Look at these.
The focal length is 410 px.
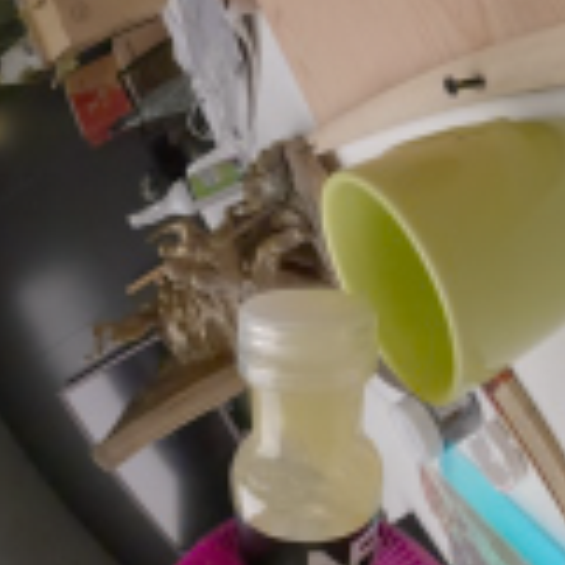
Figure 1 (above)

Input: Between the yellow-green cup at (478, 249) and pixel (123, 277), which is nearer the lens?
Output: yellow-green cup at (478, 249)
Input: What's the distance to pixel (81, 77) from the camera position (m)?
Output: 1.71
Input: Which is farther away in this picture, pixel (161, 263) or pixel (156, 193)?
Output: pixel (161, 263)
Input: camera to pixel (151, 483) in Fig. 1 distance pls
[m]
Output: 2.40
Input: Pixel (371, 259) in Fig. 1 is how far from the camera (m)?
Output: 0.16
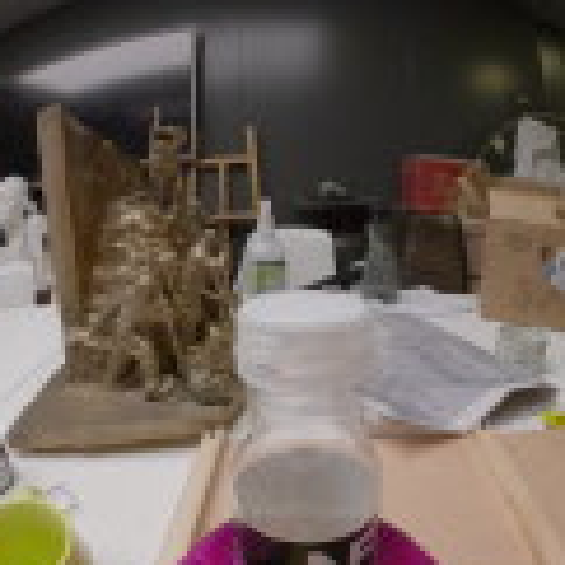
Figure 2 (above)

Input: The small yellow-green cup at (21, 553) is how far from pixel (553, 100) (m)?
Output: 3.33
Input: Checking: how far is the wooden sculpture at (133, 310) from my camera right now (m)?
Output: 0.42
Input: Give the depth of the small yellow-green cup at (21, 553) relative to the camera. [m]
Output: 0.17
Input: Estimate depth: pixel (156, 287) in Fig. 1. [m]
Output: 2.36
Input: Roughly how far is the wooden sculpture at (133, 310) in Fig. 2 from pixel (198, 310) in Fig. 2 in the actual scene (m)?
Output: 0.11
